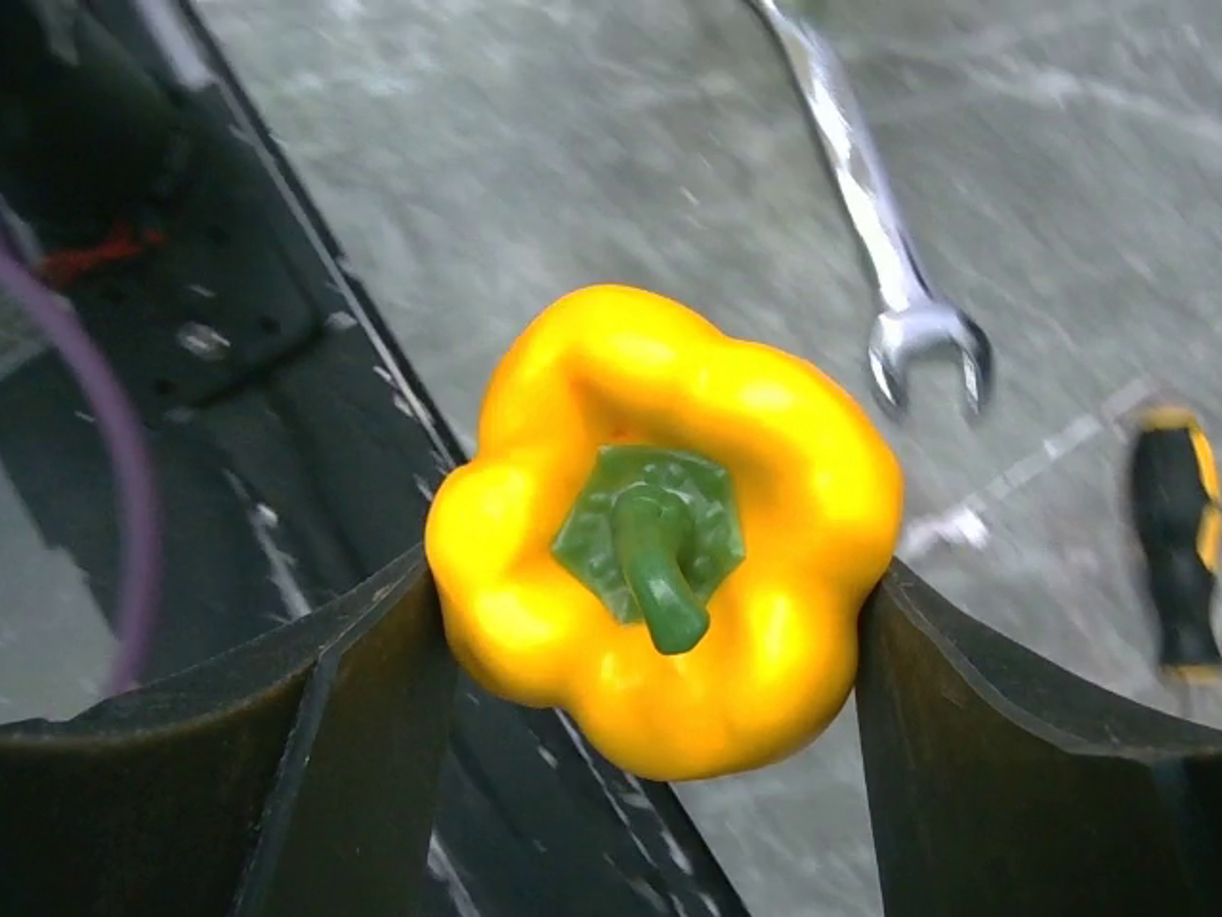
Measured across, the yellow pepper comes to 6 centimeters.
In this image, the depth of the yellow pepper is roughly 12 centimeters.
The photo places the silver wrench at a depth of 29 centimeters.
